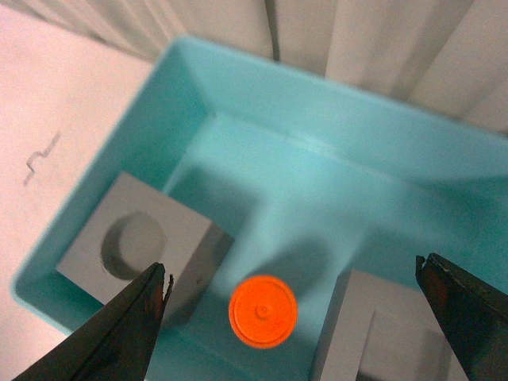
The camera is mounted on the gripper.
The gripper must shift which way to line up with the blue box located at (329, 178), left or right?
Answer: right
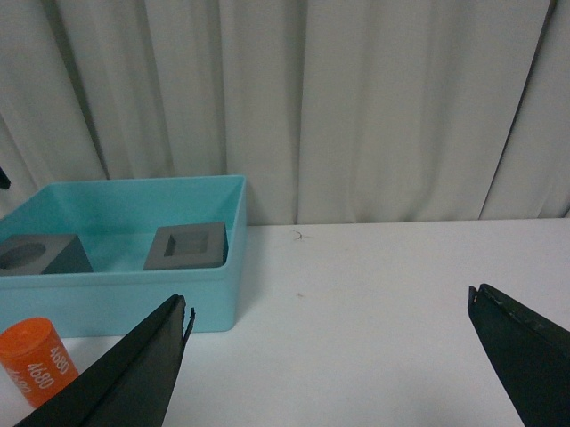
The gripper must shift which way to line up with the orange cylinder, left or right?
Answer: left
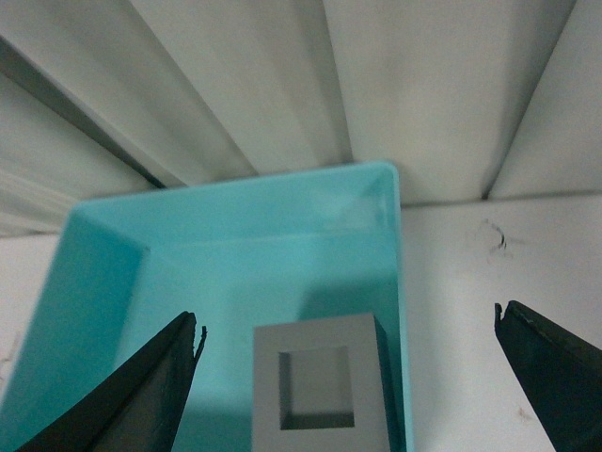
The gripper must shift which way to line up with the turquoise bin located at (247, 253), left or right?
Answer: left
